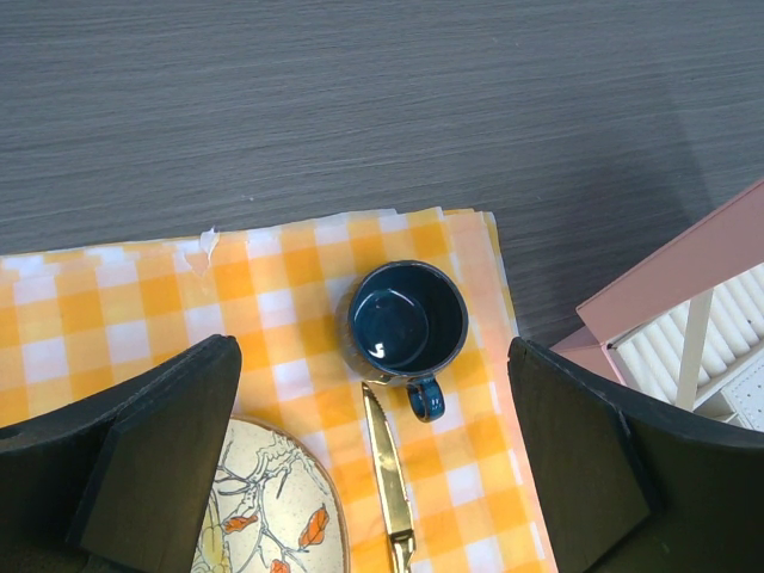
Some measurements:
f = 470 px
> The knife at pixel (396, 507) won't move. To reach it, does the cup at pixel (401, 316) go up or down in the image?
down
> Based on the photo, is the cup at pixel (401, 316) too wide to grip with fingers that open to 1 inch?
yes
